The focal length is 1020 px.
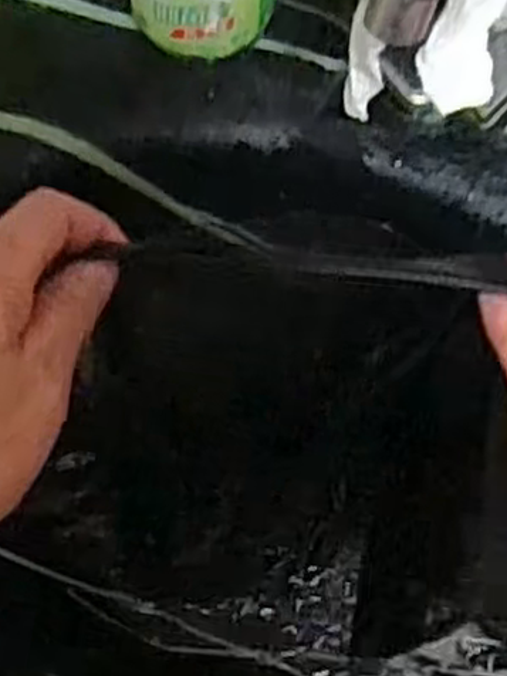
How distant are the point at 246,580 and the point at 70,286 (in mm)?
245

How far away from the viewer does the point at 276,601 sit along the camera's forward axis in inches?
21.04

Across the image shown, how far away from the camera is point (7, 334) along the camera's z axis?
31.7cm

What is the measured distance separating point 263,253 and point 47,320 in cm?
25.6

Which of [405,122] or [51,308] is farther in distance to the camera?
[405,122]

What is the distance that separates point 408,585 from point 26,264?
29.5 centimetres

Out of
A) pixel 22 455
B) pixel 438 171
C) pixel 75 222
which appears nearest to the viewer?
pixel 22 455

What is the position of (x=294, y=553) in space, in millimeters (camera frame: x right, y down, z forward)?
(21, 113, 537)

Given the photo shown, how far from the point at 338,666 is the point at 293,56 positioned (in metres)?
0.34

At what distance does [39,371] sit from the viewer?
32.0cm

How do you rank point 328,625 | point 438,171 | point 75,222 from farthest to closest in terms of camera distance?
1. point 438,171
2. point 328,625
3. point 75,222

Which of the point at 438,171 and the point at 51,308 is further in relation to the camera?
the point at 438,171

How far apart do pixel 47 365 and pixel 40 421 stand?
1.8cm

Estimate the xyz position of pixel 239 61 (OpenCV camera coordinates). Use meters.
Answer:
(-0.009, -0.163, 0.599)

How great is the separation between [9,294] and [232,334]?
256 millimetres

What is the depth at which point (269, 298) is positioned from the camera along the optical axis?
0.57 m

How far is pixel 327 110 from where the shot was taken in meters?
0.60

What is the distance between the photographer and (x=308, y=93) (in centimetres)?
59.8

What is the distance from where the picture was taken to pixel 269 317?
0.57 meters

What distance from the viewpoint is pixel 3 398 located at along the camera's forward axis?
308 millimetres

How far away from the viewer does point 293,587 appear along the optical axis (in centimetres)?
53.5

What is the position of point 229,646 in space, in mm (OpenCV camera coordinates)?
(-13, 161, 531)

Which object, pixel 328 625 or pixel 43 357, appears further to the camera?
pixel 328 625
